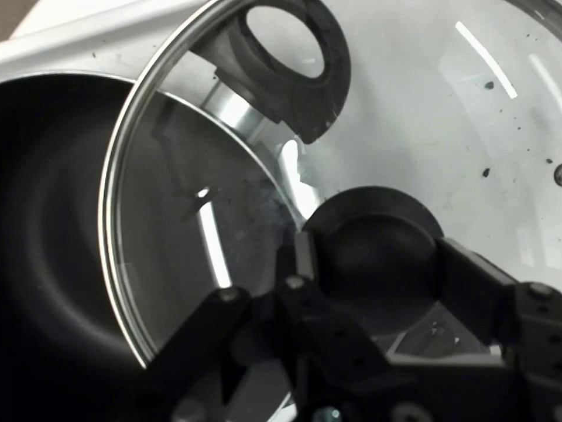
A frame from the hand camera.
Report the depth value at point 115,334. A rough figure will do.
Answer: 38 centimeters
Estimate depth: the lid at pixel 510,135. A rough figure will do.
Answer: 33 centimeters
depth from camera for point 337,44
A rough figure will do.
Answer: 21 centimeters
